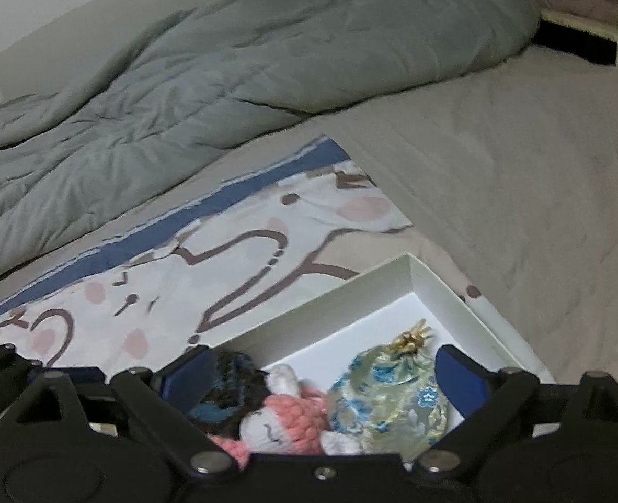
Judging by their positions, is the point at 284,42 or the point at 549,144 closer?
the point at 549,144

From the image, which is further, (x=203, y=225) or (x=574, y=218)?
(x=203, y=225)

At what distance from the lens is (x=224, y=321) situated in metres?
0.388

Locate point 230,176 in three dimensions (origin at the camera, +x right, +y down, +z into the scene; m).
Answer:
(-0.128, -0.122, 0.622)

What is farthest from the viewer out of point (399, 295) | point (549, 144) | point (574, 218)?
point (549, 144)

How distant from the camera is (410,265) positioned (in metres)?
0.335

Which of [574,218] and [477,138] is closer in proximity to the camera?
[574,218]

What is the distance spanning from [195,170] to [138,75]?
14.35 inches

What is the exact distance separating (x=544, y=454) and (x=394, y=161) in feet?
1.723

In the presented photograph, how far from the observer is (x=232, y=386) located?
27.7 centimetres

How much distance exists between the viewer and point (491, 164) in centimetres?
48.9

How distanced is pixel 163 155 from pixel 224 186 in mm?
157

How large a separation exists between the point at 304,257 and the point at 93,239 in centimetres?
42.1

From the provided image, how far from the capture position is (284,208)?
488mm

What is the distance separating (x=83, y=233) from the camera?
2.073ft

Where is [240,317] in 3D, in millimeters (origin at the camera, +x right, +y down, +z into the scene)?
(-69, 66, 384)

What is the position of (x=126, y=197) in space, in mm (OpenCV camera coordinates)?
(-328, -96, 640)

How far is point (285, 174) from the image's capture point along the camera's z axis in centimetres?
56.4

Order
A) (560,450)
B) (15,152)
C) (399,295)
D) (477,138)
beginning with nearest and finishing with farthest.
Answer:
(560,450)
(399,295)
(477,138)
(15,152)

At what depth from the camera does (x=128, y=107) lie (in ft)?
2.475

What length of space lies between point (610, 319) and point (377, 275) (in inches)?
9.26

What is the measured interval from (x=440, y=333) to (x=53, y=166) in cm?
76.2

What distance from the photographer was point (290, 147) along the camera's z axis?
2.108 ft
